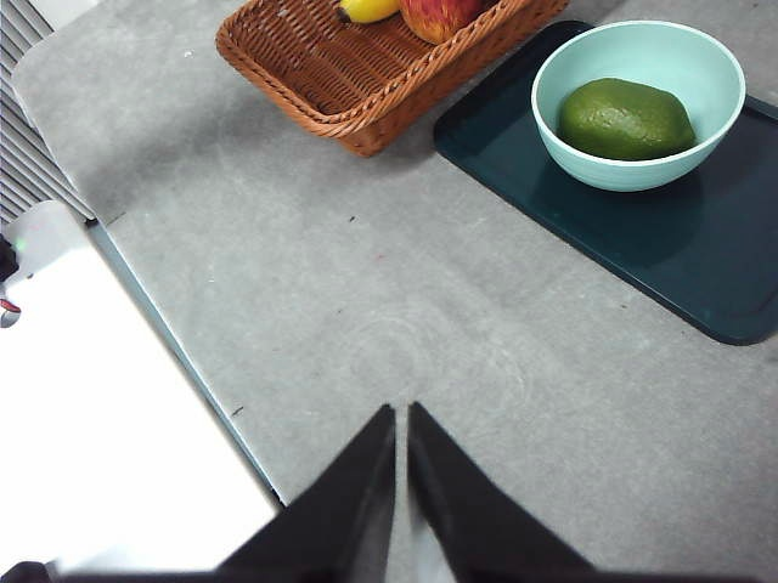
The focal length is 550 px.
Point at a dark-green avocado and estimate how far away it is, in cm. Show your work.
Location: (626, 118)
Edge pixels: (559, 109), (694, 132)
Span in the image = sqrt((694 - 559)**2 + (132 - 109)**2) = 137 px
True span ~ 8.1 cm
Depth = focal length * true span / span in the image = 550 * 8.1 / 137 = 32.5 cm
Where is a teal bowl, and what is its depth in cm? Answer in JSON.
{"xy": [719, 67], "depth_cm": 33.2}
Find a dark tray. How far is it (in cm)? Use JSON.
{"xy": [680, 254], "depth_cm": 33.4}
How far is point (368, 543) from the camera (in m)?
0.09
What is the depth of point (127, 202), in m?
0.48
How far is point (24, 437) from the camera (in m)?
0.38
